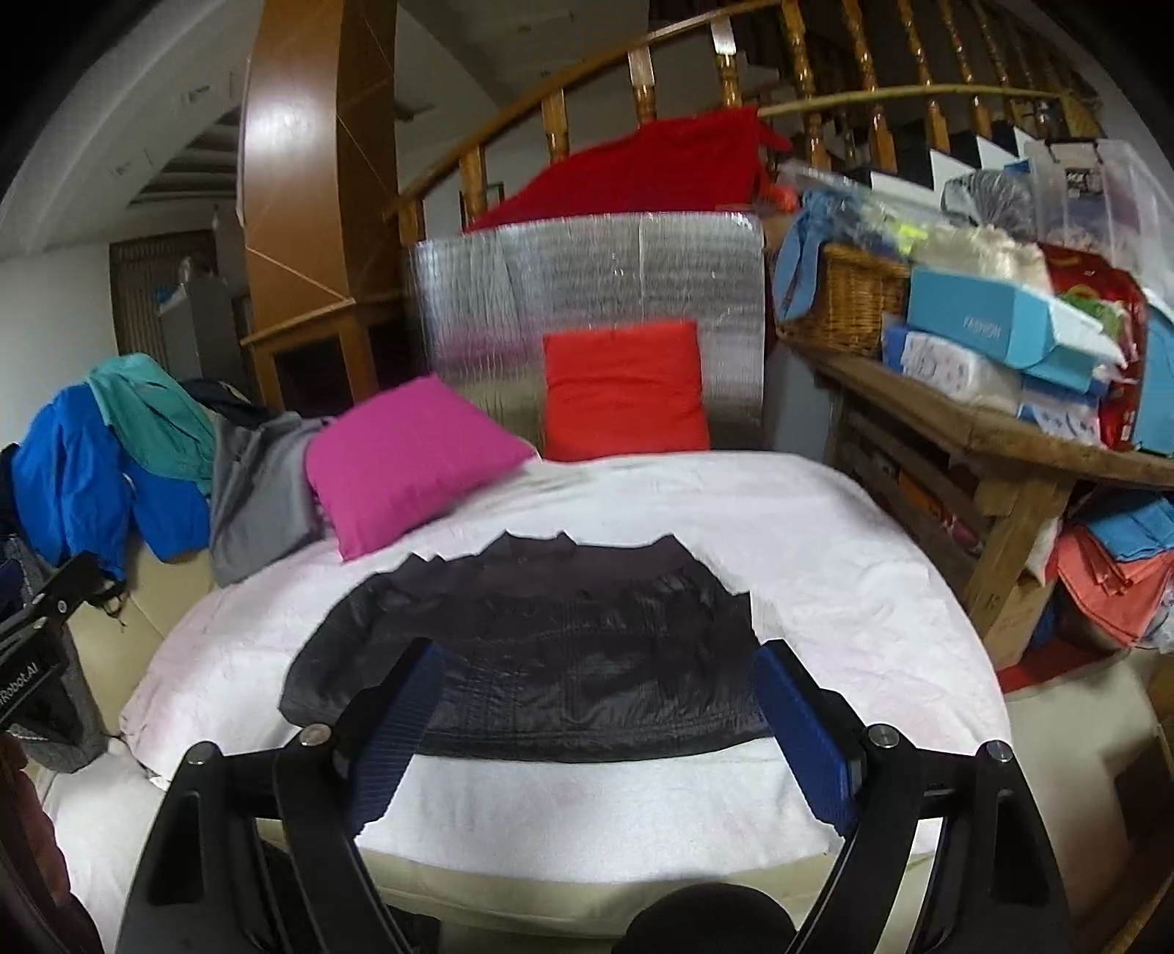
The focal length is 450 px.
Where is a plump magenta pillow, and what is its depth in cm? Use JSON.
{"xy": [413, 448], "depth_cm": 77.0}
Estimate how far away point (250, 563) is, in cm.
69.3
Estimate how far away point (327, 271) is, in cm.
90.5
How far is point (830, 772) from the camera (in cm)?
6.9
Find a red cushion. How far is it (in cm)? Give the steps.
Position in the image: (621, 389)
Edge pixels: (547, 396), (701, 383)
Size in the image = √((701 - 547)² + (396 - 383)²) = 155 px
Real size ≈ 39.7 cm
Depth = focal length · real size / size in the image = 450 · 39.7 / 155 = 115.3 cm
